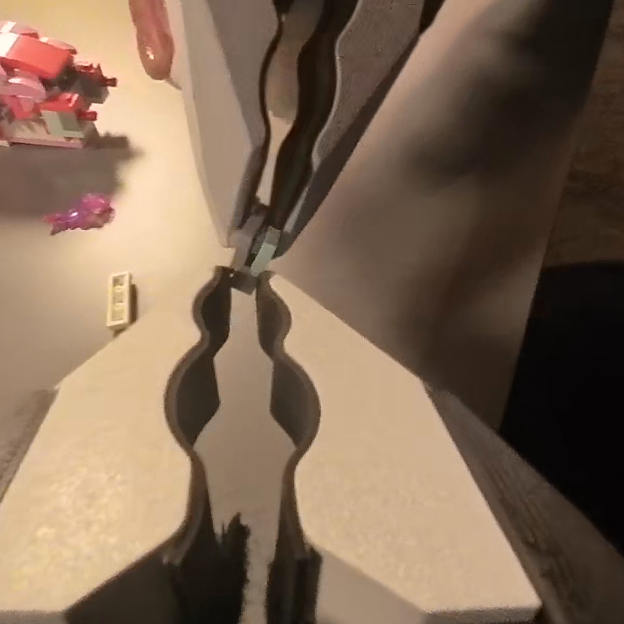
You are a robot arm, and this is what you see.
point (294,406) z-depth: 10.4 cm.
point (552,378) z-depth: 29.7 cm.
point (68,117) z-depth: 24.5 cm.
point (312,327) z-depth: 11.2 cm.
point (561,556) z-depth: 7.3 cm.
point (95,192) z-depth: 25.0 cm.
